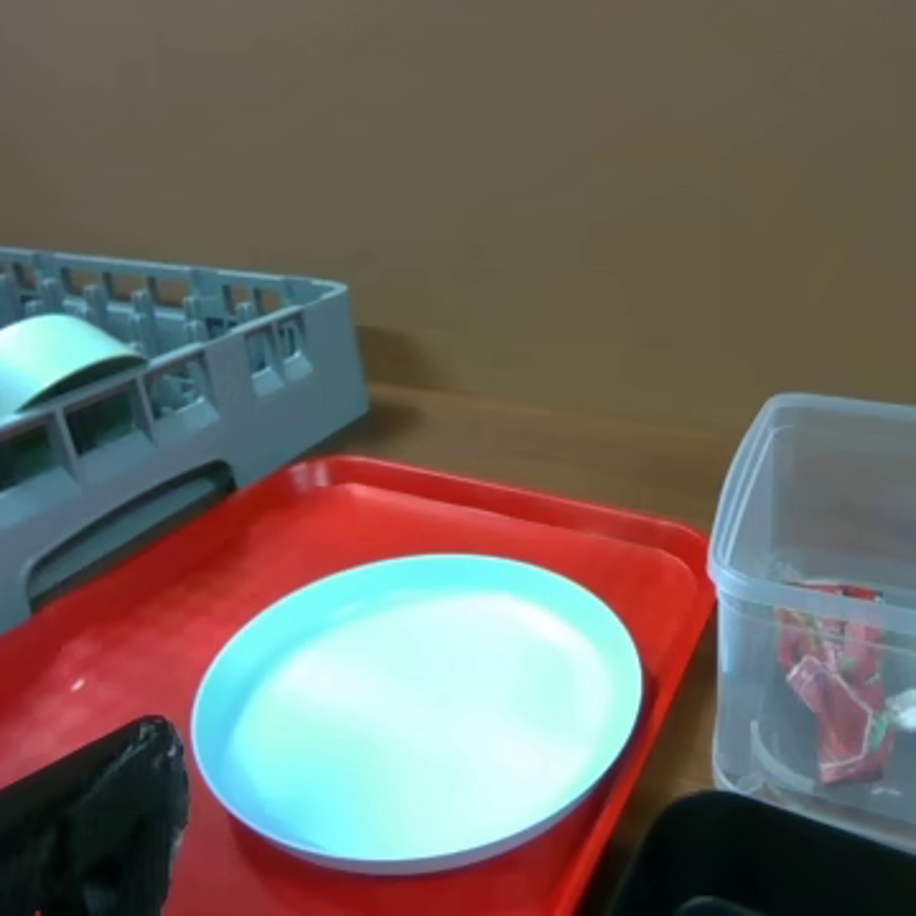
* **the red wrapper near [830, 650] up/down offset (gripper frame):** down by 10.1 cm
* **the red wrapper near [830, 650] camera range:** 27.4 cm
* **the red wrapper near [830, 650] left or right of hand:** right
